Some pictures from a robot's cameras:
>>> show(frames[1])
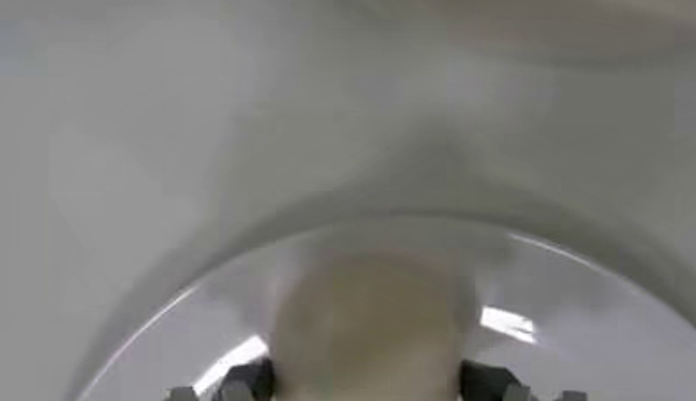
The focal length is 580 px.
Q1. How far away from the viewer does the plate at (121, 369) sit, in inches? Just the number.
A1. 9.2

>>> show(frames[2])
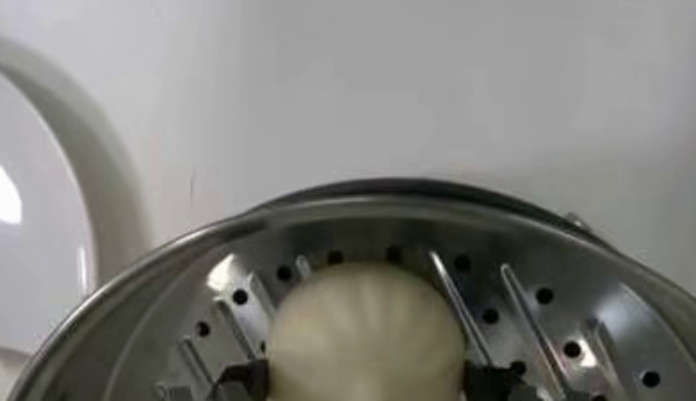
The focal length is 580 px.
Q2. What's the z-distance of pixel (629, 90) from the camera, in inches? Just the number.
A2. 14.4

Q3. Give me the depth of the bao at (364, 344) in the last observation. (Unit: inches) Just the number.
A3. 9.1

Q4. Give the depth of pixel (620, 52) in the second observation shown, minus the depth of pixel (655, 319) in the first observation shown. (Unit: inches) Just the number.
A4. 5.6

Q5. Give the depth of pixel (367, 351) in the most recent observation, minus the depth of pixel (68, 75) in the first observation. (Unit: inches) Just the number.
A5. -1.8

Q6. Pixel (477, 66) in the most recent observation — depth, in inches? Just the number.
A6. 14.7

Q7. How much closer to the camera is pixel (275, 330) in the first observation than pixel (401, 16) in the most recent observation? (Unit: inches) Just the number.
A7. 5.8

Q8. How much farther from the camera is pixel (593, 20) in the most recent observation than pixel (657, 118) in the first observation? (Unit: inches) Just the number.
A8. 4.2

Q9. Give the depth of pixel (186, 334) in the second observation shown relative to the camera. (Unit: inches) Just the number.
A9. 10.2

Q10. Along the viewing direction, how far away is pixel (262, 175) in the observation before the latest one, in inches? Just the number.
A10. 10.4

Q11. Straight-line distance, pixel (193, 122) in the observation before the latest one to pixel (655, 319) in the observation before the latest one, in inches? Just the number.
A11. 8.3

